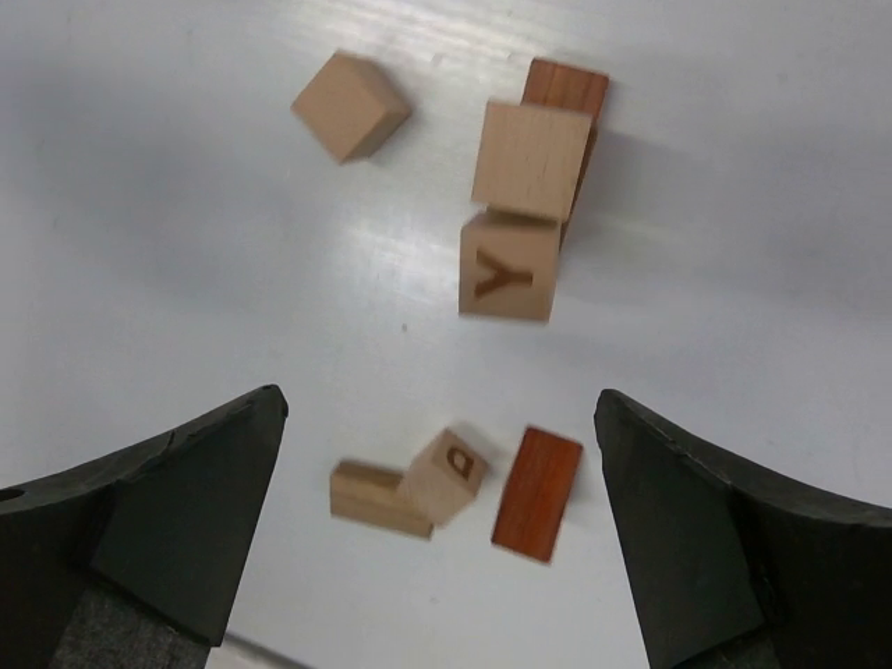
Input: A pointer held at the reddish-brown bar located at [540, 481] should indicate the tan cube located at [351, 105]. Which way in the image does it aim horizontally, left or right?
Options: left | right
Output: left
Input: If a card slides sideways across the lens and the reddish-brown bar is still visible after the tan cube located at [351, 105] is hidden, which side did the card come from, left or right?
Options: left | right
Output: left
